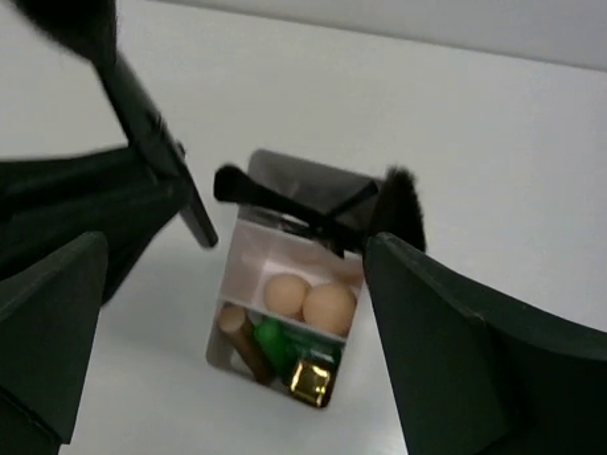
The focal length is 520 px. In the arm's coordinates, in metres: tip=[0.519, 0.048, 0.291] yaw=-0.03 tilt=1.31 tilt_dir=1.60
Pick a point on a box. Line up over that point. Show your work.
Box: at (298, 361)
Spot straight below the gripper: (313, 345)
Offset right in the picture ≈ -0.011 m
Offset up in the picture ≈ -0.010 m
Picture right, in the arm's axes = (cos(yaw), sin(yaw)) = (cos(-0.03), sin(-0.03)) = (1.000, -0.030)
Picture up, in the arm's axes = (-sin(yaw), cos(yaw)) = (0.030, 1.000)
Move = offset right * picture right + offset up * picture up = -0.011 * (1.000, -0.030) + (-0.010) * (0.030, 1.000) = (-0.011, -0.010) m
Goal = tip + move = (0.519, 0.048) + (-0.011, -0.010) = (0.508, 0.038) m
Length of the move = sqrt((-0.011)^2 + (-0.010)^2) = 0.015 m
Lined up before moving (within 0.02 m)? 0.015 < 0.02, so yes
